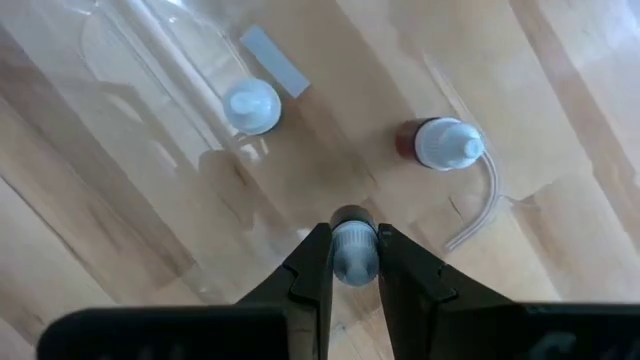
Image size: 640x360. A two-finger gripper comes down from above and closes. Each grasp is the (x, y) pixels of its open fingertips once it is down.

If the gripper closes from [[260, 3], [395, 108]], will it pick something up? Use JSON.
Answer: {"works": false, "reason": "misses"}

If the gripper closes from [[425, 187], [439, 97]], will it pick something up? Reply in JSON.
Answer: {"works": true}

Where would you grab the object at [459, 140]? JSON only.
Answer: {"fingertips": [[416, 191], [433, 91]]}

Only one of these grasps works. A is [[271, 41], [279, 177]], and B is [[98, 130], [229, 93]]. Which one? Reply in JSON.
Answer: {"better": "A", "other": "finger_hits_object"}

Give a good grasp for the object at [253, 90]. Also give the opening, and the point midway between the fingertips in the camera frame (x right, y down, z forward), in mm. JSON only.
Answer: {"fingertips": [[248, 159], [278, 60]], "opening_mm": 39, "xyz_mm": [-23, -26, 123]}

